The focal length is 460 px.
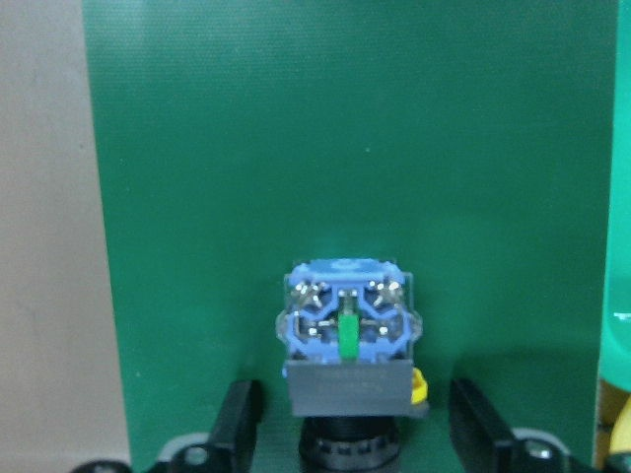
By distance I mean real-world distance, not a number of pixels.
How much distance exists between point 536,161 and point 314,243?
6.9 cm

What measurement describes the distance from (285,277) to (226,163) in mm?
38

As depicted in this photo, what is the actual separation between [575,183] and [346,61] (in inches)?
2.95

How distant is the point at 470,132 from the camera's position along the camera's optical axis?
0.131 metres

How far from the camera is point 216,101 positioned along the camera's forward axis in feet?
0.427

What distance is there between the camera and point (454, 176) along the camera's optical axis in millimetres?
132

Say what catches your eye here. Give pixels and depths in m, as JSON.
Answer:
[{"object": "button", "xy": [348, 334], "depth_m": 0.121}]

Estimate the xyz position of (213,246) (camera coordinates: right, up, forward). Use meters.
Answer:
(-0.032, -0.004, 0.136)

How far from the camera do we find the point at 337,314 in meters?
0.125

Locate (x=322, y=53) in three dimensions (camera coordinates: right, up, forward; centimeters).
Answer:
(0.0, 5.1, 12.8)

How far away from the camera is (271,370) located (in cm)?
14.2

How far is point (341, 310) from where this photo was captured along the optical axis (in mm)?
125

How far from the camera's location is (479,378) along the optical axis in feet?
0.464

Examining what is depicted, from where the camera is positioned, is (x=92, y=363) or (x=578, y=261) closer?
(x=578, y=261)

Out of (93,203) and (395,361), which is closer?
(395,361)

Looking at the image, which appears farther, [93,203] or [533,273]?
[93,203]

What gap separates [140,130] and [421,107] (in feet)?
0.266

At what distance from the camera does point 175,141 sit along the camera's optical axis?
0.433 ft
